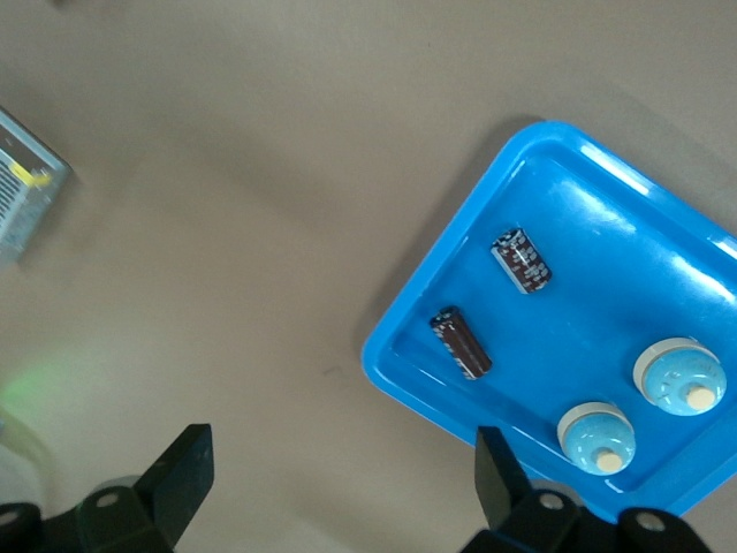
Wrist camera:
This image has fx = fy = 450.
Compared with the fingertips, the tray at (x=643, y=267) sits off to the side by 23.2 cm to the right.
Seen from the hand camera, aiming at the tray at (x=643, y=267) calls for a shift up.
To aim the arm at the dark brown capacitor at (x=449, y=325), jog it 7.5 cm to the right and 0.7 cm up.
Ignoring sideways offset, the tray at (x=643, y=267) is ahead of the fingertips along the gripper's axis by 20.5 cm.
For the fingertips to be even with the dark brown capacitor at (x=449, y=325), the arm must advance 21.1 cm.
